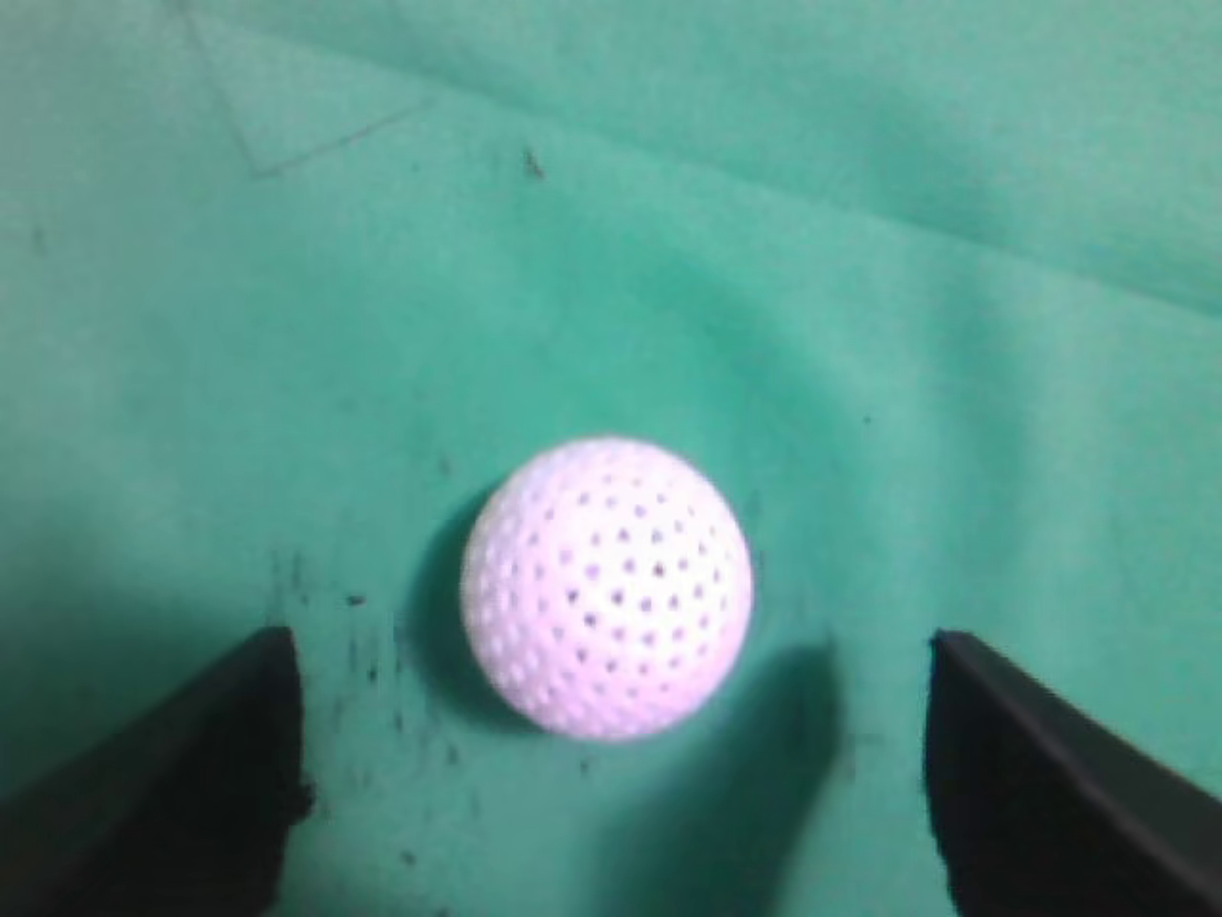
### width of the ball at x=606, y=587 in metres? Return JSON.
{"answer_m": 0.040}

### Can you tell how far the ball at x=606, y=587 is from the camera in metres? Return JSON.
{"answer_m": 0.118}

